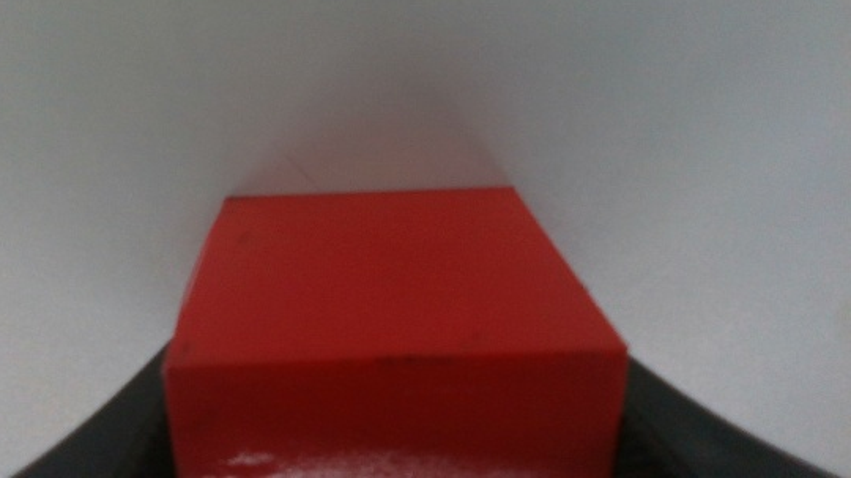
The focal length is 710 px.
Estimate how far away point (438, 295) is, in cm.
8.9
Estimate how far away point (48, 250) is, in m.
0.117
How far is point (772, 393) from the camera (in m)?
0.137
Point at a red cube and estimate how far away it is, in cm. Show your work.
Location: (394, 322)
Edges: (175, 332), (616, 332)
Size in pixels = 616 − 175 = 441 px
Physical size ≈ 5.1 cm
Distance from the camera = focal length × physical size / size in pixels = 710 × 5.1 / 441 = 8.2 cm
